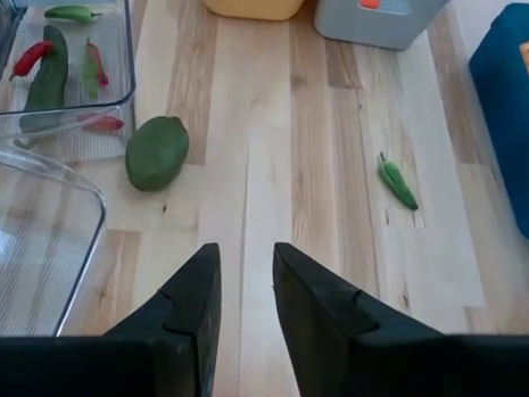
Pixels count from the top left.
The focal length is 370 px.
How far are the gripper fingertips from the grey bin at (x=387, y=26) in inches?
Answer:
About 16.5 inches.
fingers to the red chili at (x=41, y=48) how far
(Unit: inches)
Answer:
About 14.3 inches.
